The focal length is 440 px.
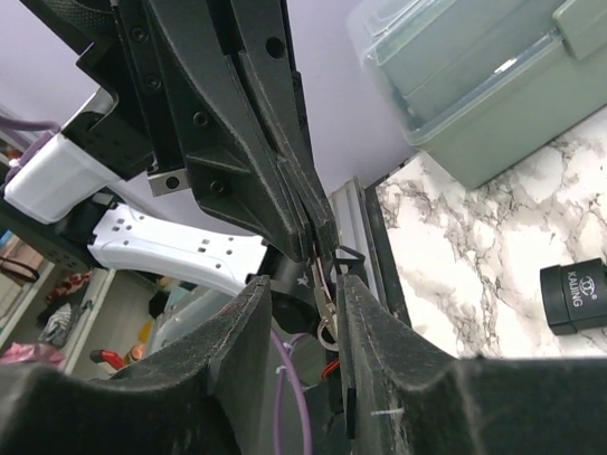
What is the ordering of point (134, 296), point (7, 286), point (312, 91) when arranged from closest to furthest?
point (312, 91)
point (7, 286)
point (134, 296)

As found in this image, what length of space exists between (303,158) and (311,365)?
43.8 cm

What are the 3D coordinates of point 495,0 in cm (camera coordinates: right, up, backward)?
(17.6, 20.7, -38.9)

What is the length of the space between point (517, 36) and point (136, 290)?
9.600 ft

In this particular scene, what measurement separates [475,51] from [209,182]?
34.4 cm

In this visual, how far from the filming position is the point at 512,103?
1.413 feet

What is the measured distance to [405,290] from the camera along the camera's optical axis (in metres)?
0.507

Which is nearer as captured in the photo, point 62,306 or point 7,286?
point 7,286

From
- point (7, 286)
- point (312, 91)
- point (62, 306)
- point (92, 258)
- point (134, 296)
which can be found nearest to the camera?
point (92, 258)

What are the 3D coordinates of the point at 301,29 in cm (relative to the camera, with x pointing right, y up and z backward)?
(-0.3, 27.1, -59.9)

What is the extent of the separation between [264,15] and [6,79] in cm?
61.7

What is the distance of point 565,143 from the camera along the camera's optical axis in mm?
460

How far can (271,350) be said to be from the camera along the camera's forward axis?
2.017 ft

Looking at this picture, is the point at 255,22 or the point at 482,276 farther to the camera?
the point at 482,276

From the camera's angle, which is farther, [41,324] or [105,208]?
[41,324]

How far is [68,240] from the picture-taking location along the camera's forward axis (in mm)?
468

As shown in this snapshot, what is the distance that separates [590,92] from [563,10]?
0.346ft

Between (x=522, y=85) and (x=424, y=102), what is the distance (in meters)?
0.096

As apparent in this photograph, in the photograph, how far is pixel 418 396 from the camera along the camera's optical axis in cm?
4.2

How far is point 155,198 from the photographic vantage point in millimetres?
741

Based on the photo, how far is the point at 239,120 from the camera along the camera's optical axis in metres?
0.154

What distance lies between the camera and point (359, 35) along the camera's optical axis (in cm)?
47.0

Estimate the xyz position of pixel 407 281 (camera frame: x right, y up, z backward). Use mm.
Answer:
(123, -63, -512)
